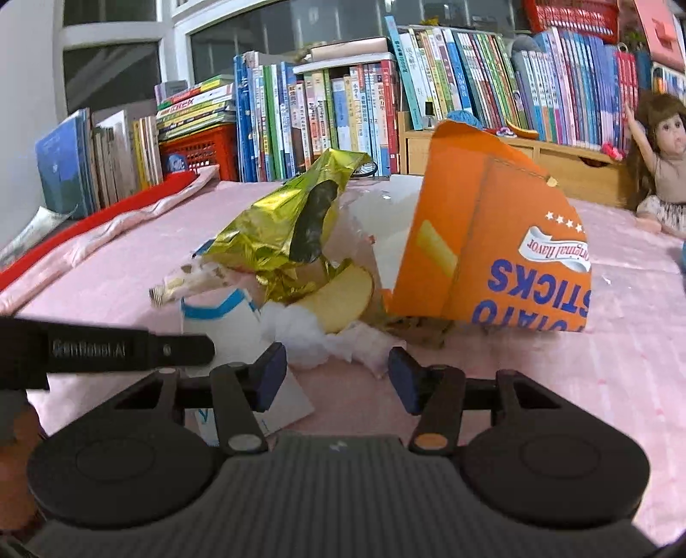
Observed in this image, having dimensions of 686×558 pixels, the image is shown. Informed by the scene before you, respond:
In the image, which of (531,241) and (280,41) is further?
(280,41)

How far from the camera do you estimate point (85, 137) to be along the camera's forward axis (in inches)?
16.93

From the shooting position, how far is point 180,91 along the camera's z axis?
2.630 feet

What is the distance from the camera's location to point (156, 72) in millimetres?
756

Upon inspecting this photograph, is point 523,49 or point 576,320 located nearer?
point 576,320

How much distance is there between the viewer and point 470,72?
1.573 ft

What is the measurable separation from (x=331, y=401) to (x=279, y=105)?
617 millimetres

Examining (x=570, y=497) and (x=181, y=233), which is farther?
(x=181, y=233)

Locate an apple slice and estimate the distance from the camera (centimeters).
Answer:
[338,301], 21.5 centimeters

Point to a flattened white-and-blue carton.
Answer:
[223,318]

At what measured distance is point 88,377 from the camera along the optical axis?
0.573 feet

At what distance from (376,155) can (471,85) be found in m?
0.241

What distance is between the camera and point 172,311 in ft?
0.789

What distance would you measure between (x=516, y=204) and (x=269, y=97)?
2.038 ft

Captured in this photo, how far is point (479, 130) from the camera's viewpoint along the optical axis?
0.350ft

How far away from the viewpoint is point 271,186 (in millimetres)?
597

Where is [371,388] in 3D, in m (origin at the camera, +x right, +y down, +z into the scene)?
(0.017, 0.061, 0.163)

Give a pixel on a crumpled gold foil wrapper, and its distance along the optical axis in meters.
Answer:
[278, 232], 0.201 meters

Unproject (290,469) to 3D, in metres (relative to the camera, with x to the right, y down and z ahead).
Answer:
(-0.009, 0.034, 0.048)

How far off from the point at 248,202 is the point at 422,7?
0.686m
